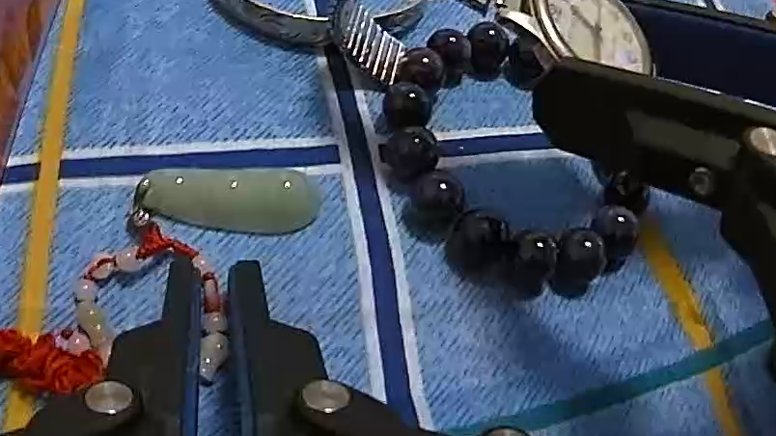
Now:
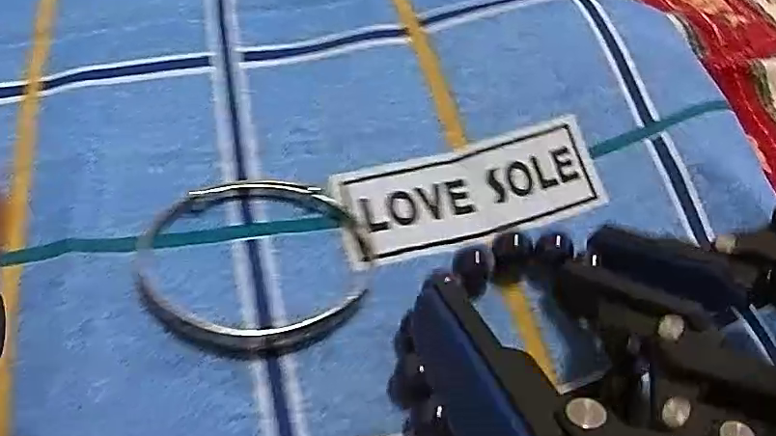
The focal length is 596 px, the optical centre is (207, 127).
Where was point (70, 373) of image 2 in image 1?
[137, 58]
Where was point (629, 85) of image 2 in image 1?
out of view
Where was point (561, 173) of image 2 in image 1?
out of view
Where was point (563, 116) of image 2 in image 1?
out of view
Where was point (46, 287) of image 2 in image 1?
out of view
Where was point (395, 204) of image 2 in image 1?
out of view
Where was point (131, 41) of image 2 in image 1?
out of view
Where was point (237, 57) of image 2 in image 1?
out of view
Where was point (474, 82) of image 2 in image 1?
out of view
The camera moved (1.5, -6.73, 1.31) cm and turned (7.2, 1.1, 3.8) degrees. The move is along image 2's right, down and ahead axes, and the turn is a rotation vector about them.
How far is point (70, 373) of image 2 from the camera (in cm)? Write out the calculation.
Match in image 1: (137, 58)
Lens distortion: too large to triangulate
Depth ≈ 15.7 cm
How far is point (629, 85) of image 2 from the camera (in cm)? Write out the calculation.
Match in image 1: out of view, so can't triangulate
Depth ≈ 18.9 cm
